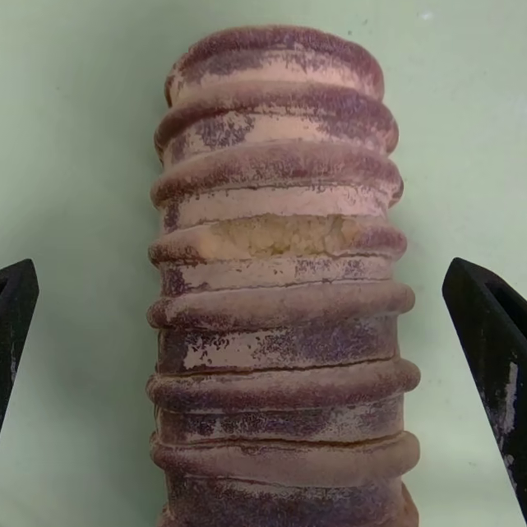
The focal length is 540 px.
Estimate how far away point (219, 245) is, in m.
0.127
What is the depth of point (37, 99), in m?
0.170
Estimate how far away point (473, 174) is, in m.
0.167
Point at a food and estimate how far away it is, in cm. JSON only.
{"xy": [284, 450], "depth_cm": 12.0}
